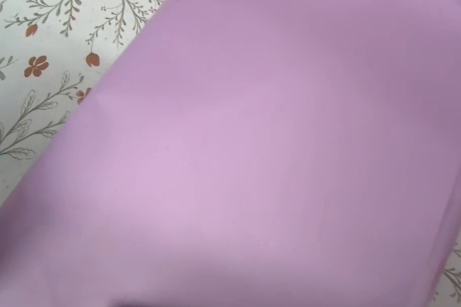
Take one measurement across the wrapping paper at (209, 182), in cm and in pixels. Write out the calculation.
Actual size ~ 12.7 cm
Edge pixels: (64, 127), (441, 270)
Size in the image = sqrt((441 - 64)**2 + (270 - 127)**2) = 403 px
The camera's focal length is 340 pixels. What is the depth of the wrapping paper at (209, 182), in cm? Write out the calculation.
Depth = focal length * actual size / size in the image = 340 * 12.7 / 403 = 10.7 cm
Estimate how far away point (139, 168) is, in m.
0.109
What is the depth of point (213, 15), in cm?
12.2
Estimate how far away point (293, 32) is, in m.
0.116
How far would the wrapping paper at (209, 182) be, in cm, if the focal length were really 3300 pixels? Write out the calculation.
Depth = focal length * actual size / size in the image = 3300 * 12.7 / 403 = 104.0 cm
